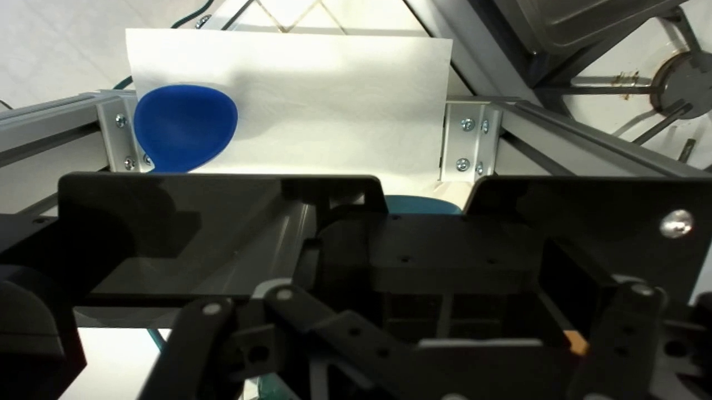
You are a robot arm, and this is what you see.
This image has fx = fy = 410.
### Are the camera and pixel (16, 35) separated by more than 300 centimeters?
no

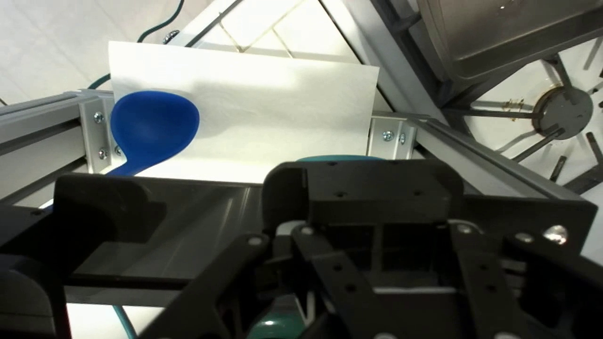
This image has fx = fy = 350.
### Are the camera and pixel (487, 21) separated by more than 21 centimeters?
yes

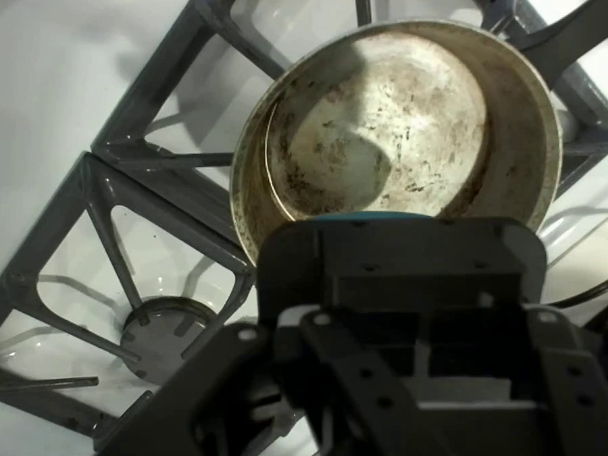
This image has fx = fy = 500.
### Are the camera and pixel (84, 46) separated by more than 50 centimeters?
no

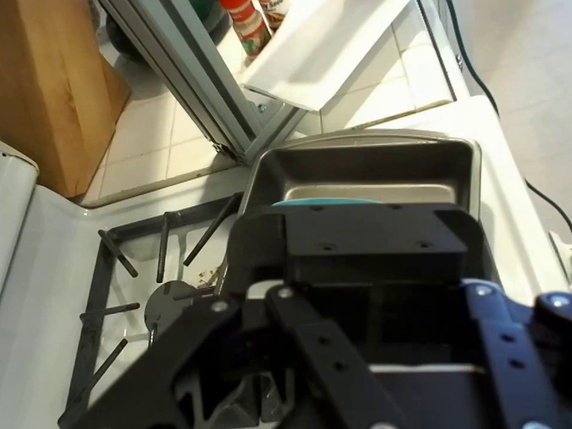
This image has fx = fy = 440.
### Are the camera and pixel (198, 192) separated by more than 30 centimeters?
yes

